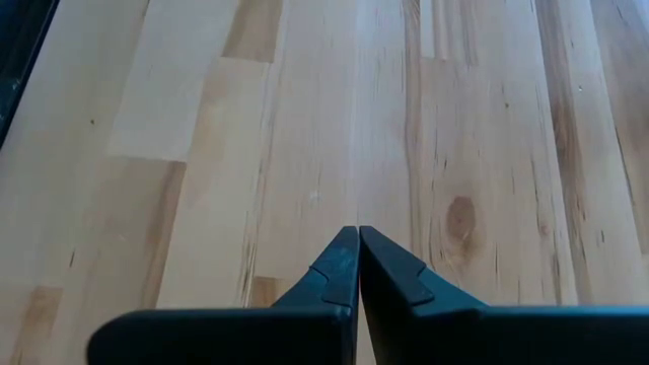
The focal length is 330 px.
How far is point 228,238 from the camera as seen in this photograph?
6.67 inches

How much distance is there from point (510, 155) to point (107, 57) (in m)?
0.248

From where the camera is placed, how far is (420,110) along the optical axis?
0.204 metres

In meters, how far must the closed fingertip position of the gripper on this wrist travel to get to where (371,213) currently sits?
0.073

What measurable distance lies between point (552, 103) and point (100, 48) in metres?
0.284

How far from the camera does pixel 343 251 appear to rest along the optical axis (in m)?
0.083

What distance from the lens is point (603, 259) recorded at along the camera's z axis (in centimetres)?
18.8

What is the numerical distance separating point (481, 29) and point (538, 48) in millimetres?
43

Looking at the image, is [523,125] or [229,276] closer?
[229,276]

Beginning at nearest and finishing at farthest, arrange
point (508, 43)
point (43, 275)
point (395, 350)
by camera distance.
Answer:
point (395, 350) → point (43, 275) → point (508, 43)

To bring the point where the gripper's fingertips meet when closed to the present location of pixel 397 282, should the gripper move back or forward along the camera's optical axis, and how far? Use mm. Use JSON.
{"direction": "back", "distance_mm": 41}

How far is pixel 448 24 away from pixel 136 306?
251 mm

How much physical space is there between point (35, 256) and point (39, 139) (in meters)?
0.062

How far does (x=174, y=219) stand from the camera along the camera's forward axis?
0.169m

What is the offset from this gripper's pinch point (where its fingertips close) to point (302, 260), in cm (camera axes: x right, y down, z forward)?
(-2.5, 2.1, 6.1)

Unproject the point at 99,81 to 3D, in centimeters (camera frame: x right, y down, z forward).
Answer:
(-13.2, -5.8, 18.6)

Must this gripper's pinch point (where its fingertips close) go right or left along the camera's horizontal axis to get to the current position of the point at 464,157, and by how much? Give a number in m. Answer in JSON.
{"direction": "right", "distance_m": 0.070}

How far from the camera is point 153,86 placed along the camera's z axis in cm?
18.9

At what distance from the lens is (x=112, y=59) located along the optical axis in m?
0.191

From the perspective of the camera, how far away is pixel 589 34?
23.6 centimetres

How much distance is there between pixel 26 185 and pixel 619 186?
0.336m

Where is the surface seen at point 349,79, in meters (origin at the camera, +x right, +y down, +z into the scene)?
(0.011, -0.064, 0.204)

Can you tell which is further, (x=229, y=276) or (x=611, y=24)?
(x=611, y=24)

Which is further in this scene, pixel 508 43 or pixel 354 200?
pixel 508 43

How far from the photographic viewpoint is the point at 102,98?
18.4cm

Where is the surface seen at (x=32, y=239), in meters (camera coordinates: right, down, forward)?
(-0.145, 0.028, 0.159)

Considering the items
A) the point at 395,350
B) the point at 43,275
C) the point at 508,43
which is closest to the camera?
the point at 395,350
